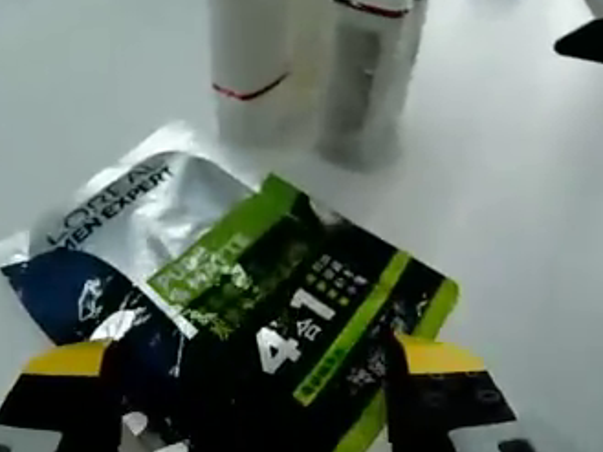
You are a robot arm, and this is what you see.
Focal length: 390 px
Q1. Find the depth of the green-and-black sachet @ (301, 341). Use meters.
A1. 0.130 m

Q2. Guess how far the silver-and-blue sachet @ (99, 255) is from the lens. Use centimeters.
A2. 13.8 cm

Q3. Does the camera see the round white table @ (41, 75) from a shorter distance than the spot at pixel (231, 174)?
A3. No

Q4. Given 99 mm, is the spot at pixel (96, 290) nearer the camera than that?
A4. No

